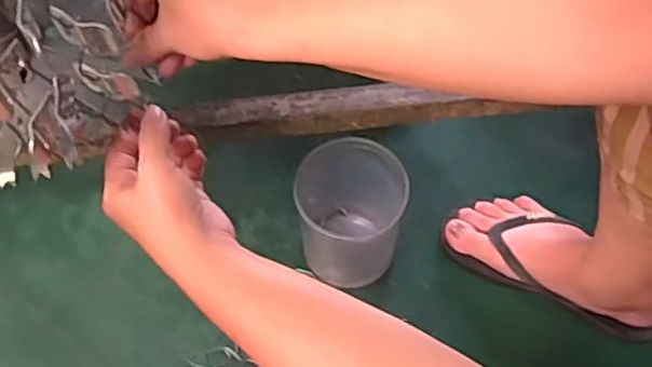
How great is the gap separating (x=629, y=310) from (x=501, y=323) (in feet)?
0.410

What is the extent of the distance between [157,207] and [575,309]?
44.6 cm

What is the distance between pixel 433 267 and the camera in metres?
0.719

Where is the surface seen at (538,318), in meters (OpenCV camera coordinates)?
(0.222, 0.142, 0.699)

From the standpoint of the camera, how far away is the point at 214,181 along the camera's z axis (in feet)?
2.482

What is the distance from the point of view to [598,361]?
0.672 metres

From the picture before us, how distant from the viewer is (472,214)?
0.714m

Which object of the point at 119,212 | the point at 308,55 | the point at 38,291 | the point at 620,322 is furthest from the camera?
the point at 38,291

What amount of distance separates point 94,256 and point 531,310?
475 mm

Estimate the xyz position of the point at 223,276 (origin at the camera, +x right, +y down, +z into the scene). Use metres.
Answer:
(-0.061, 0.056, 0.399)

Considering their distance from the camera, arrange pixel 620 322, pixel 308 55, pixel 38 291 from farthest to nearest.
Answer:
1. pixel 38 291
2. pixel 620 322
3. pixel 308 55

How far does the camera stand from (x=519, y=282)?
0.672 meters

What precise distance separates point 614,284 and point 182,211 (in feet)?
1.307

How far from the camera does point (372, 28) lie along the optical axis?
342 mm

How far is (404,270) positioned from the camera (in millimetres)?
712

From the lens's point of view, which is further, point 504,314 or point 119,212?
point 504,314

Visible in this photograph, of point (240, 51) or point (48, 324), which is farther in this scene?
point (48, 324)

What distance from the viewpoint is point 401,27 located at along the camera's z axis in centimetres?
33.5

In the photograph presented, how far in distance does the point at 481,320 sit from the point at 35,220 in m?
0.502

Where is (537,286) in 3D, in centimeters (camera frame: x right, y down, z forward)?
(21.1, 10.3, 66.7)

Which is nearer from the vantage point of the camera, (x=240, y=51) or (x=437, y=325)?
(x=240, y=51)

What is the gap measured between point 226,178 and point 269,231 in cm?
7.9

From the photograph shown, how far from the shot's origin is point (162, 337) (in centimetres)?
68.8
